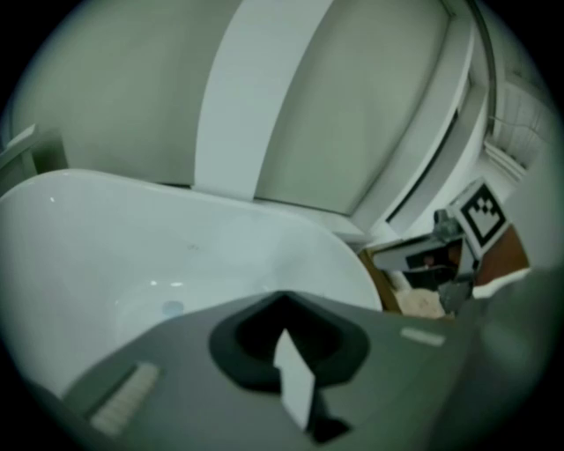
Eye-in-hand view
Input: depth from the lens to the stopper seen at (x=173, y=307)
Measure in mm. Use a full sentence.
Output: The stopper seen at (x=173, y=307) lies at roughly 394 millimetres from the camera.
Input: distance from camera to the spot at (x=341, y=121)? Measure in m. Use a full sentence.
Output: The camera sees the spot at (x=341, y=121) at a depth of 0.480 metres.
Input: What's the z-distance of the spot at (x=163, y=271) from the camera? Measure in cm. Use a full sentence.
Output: In camera coordinates, the spot at (x=163, y=271) has a depth of 42.0 centimetres.
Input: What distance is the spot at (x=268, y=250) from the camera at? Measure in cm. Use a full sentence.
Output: Along the camera's viewing axis, the spot at (x=268, y=250) is 55.5 centimetres out.
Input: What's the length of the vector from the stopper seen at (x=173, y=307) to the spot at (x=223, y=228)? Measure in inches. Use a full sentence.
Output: The estimated distance from the spot at (x=223, y=228) to the stopper seen at (x=173, y=307) is 15.9 inches.
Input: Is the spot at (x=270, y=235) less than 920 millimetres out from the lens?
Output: Yes
